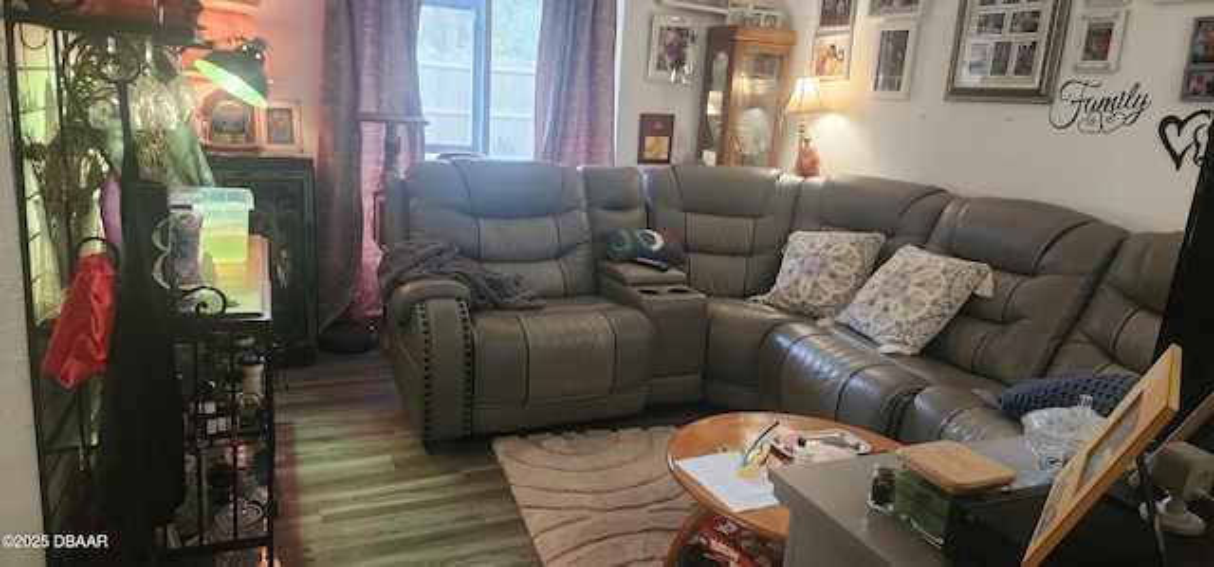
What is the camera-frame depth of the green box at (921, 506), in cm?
82.0
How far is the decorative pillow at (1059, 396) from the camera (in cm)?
216.2
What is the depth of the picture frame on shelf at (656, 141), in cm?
447.7
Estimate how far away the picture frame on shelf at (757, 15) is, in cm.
437.9
